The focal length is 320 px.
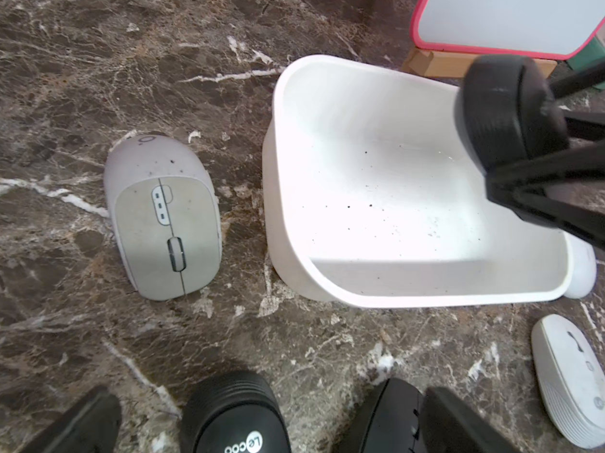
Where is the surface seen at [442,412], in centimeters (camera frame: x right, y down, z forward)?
(3.8, 4.9, 9.6)

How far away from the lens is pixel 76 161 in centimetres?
20.0

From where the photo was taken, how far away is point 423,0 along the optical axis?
276mm

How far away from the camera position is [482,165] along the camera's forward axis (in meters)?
0.159

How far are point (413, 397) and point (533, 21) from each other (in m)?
0.342

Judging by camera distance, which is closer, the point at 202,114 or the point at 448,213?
the point at 202,114

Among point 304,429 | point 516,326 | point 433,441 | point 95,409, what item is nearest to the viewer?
point 95,409

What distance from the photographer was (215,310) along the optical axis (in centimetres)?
21.0

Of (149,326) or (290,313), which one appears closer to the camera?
(149,326)

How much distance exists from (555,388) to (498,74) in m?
0.265

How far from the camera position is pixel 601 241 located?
135 mm

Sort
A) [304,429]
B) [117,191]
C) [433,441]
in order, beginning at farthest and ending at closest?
1. [304,429]
2. [117,191]
3. [433,441]

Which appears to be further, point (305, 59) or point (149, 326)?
point (305, 59)

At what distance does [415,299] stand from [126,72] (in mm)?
254

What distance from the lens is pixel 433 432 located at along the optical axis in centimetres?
10.1

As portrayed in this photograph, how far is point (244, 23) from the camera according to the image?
0.298 metres

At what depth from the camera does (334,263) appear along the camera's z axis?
25.7 cm

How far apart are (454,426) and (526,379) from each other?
0.275m

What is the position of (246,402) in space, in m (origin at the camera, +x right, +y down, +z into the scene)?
(-0.032, 0.090, 0.176)

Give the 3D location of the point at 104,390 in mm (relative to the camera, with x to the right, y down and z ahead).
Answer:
(-54, 42, 83)

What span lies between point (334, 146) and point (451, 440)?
0.234 m

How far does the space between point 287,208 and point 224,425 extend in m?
0.112

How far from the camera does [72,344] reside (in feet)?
0.562
